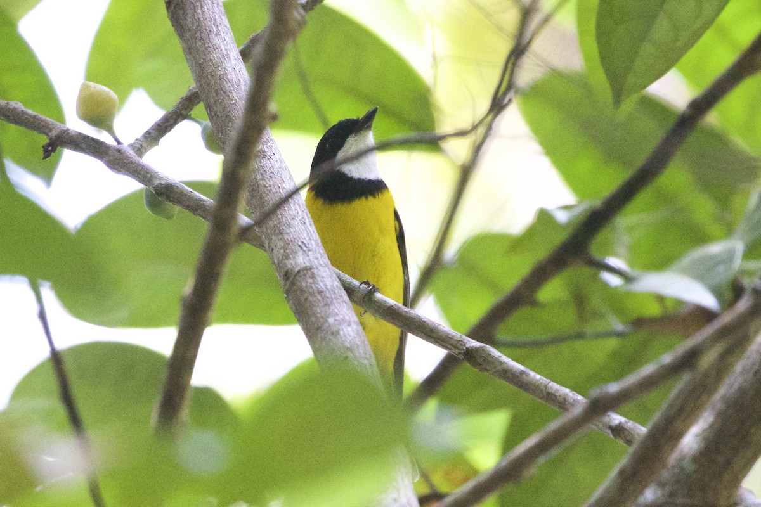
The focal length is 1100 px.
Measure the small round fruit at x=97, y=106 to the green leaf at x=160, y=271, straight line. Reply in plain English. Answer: My estimate is 0.089 m.
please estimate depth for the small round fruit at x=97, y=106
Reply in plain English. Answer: Its depth is about 0.546 m.
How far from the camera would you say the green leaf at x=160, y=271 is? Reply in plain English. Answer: 0.535 m.
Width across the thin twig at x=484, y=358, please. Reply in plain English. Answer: 0.012 m, roughly.
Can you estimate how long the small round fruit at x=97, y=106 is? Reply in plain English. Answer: around 0.034 m
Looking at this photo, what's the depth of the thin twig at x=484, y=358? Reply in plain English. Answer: Maybe 0.489 m.
